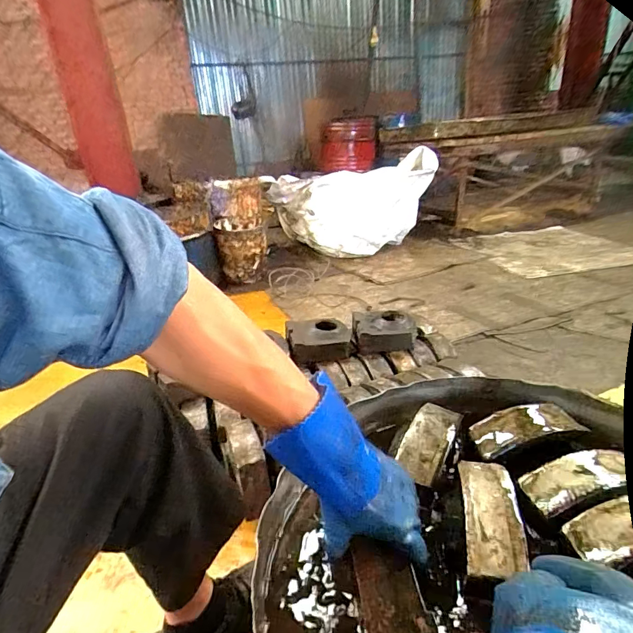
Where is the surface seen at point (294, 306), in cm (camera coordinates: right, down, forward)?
(-11.5, -5.1, 219.6)

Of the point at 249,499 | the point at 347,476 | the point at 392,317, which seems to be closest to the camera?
the point at 347,476

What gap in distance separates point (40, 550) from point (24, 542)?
0.057 feet

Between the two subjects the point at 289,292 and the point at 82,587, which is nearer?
the point at 82,587

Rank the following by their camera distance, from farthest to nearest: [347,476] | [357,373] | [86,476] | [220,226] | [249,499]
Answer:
[220,226], [357,373], [249,499], [86,476], [347,476]

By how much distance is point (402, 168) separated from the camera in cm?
275.9

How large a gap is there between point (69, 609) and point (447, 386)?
0.855 meters

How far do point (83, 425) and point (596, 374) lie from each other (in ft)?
5.214

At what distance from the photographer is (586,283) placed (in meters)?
2.326

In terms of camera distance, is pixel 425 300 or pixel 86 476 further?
pixel 425 300

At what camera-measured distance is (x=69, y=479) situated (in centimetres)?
45.3

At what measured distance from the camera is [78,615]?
818 millimetres

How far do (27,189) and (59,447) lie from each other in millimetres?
321

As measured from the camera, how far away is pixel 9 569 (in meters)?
0.410

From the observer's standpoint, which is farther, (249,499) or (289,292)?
(289,292)

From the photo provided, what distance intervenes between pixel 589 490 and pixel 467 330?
1399 mm

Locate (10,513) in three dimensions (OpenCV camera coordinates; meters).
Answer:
(-0.309, 0.199, 0.424)

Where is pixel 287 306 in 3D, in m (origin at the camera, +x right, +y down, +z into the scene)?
(-0.153, -0.054, 2.199)

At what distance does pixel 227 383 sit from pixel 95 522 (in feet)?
0.809

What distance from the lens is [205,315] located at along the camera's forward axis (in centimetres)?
34.8

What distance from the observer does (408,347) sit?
1297 millimetres

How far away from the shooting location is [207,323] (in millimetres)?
350

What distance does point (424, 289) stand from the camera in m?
2.371
